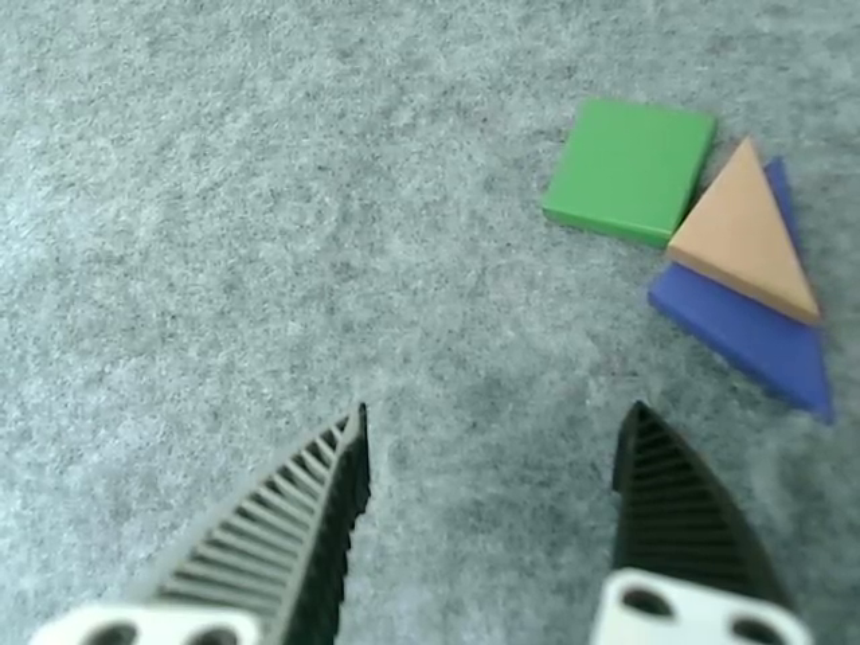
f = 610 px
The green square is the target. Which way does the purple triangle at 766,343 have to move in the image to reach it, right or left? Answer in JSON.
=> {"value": "left"}
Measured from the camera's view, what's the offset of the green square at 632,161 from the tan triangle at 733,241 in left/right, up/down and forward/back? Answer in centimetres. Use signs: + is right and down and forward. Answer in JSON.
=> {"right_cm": -1.6, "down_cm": -2.4, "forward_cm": 2.1}
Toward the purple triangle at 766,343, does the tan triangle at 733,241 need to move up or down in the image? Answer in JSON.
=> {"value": "down"}
